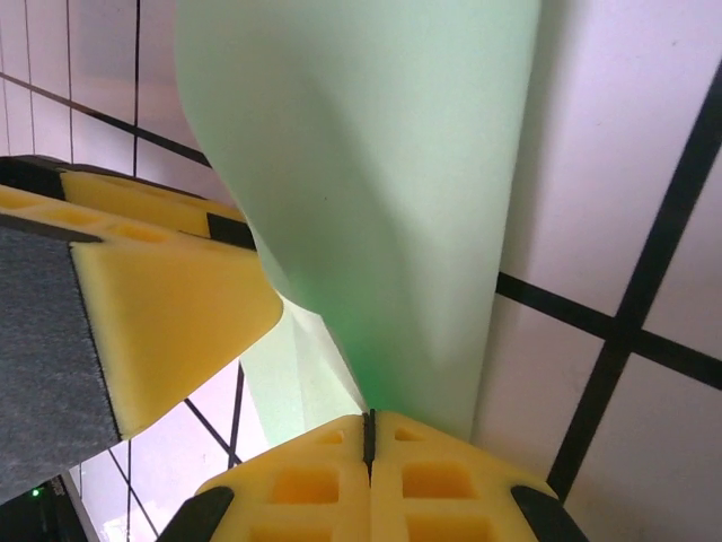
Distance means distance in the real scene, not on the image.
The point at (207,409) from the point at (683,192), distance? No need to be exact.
17 centimeters

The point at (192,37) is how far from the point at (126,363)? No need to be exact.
9 centimeters

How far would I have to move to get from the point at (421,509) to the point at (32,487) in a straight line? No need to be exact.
7 centimeters

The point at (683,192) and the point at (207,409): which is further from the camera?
the point at (207,409)

